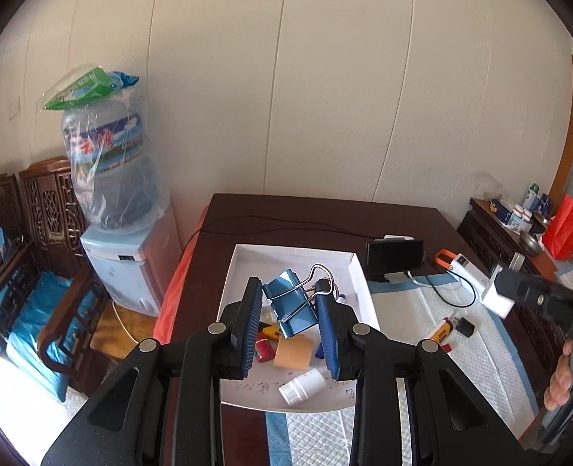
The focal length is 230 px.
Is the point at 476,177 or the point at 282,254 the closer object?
the point at 282,254

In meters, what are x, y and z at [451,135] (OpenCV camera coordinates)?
(0.603, -0.358, 0.631)

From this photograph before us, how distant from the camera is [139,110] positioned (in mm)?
430

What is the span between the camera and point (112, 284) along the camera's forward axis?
1.958 feet

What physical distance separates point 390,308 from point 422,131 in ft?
1.97

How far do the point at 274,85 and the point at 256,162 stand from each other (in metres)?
0.24

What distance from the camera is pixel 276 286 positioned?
0.417 ft

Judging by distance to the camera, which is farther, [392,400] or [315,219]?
[315,219]

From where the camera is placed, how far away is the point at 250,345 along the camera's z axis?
77mm

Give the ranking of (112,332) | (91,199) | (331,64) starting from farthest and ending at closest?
1. (112,332)
2. (331,64)
3. (91,199)

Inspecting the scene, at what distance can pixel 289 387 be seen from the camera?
0.822ft

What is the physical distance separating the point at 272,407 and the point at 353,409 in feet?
0.38

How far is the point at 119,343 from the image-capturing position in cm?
58.5

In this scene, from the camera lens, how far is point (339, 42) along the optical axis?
18.40 inches

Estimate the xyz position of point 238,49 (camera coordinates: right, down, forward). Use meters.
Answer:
(-0.131, -0.497, 0.472)

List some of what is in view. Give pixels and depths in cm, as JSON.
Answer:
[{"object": "tan tape roll", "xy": [293, 352], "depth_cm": 28.0}, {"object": "dark table", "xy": [309, 211], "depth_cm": 65.5}, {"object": "small black cube", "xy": [466, 327], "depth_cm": 33.8}, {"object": "white quilted mat", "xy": [459, 346], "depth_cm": 32.4}, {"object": "white power bank", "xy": [464, 268], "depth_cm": 45.5}, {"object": "stand", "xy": [395, 258], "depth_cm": 46.3}]

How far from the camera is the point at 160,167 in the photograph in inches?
25.99

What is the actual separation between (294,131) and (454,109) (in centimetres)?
59.6
